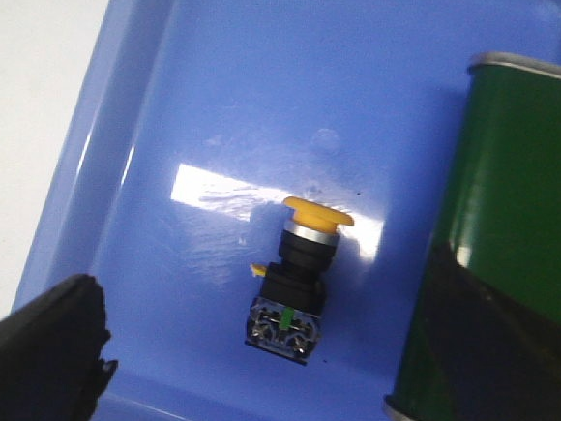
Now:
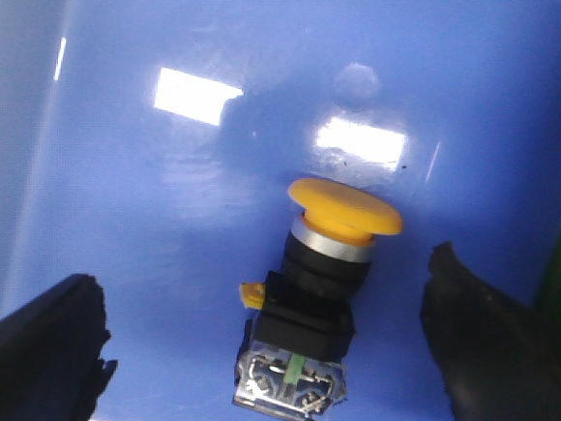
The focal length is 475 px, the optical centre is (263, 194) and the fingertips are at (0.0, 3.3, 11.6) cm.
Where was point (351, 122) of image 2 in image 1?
[324, 166]
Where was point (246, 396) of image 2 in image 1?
[254, 339]
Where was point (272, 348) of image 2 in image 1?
[271, 303]
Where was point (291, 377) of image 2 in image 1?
[284, 326]
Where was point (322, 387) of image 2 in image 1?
[305, 332]
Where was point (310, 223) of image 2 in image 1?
[296, 220]
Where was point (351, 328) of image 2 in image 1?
[323, 292]
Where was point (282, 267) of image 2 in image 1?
[279, 254]
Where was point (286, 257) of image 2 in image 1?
[281, 244]
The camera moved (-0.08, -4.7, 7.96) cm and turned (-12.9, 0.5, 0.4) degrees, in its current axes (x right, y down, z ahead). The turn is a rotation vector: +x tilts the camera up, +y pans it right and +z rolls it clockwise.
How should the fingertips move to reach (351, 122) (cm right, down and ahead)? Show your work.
Match in image 1: (324, 166)
Lens distortion: small
Corrected for the turn = (324, 166) rotated by (12.9, -0.5, -0.4) degrees = (322, 55)
Disparity in y = 55 - 122 = -67 px
Pixels from centre = 55 - 194 = -139 px
Depth = (focal length × move down - pixels from centre × move ahead) / disparity = (475 × (-4.7) - (-139) × 7.96) / (-67) = (-2232.5 - (-1106.44)) / (-67) = -1126.06 / (-67) = 16.8 cm
Right of the camera = (x - centre x) × depth / focal length = (351 - 263) × 16.8 / 475 = 3.1 cm
Down from the camera = (y - centre y) × depth / focal length = (122 - 194) × 16.8 / 475 = -2.5 cm
From the fingertips = (right, down, depth) - fingertips = (3.1, -2.5, 16.8) - (0.0, 3.3, 11.6) = (3.1, -5.8, 5.2) cm
Between the fingers? no
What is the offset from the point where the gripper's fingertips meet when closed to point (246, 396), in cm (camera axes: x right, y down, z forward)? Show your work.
Match in image 1: (254, 339)
Lens distortion: small
Corrected for the turn = (254, 339) rotated by (12.9, -0.5, -0.4) degrees = (251, 228)
Disparity in y = 228 - 396 = -168 px
Pixels from centre = 228 - 194 = 34 px
Depth = (focal length × move down - pixels from centre × move ahead) / disparity = (475 × (-4.7) - 34 × 7.96) / (-168) = (-2232.5 - 270.64) / (-168) = -2503.14 / (-168) = 14.9 cm
Right of the camera = (x - centre x) × depth / focal length = (246 - 263) × 14.9 / 475 = -0.5 cm
Down from the camera = (y - centre y) × depth / focal length = (396 - 194) × 14.9 / 475 = 6.3 cm
From the fingertips = (right, down, depth) - fingertips = (-0.5, 6.3, 14.9) - (0.0, 3.3, 11.6) = (-0.5, 3.0, 3.3) cm
Between the fingers? no
